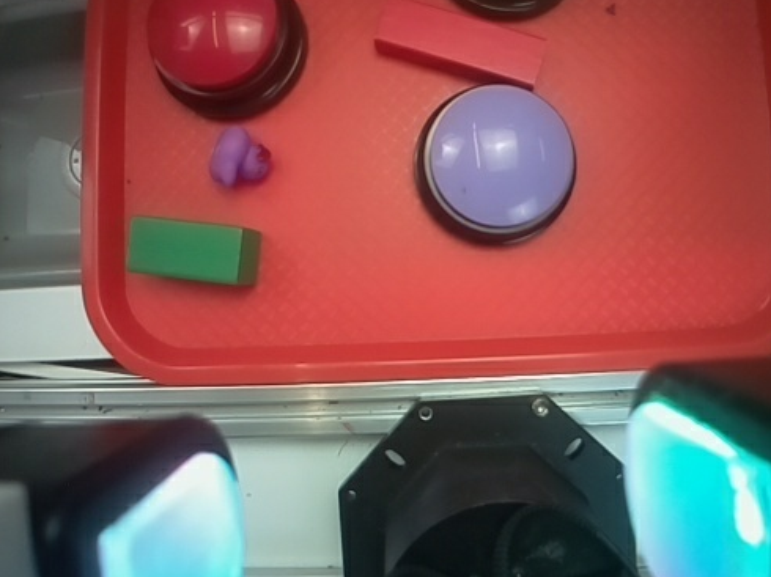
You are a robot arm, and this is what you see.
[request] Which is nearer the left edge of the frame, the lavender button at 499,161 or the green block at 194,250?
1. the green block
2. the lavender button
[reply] 1
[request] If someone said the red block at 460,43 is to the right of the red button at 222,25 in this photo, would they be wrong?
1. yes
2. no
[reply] 2
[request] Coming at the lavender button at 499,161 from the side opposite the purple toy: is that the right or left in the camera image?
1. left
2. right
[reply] 2
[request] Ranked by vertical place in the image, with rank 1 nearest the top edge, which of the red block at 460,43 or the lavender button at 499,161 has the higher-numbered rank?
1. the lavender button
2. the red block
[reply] 1
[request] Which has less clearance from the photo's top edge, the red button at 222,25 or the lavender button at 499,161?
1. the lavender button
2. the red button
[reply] 2
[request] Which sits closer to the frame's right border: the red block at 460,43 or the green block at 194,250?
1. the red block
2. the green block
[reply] 1
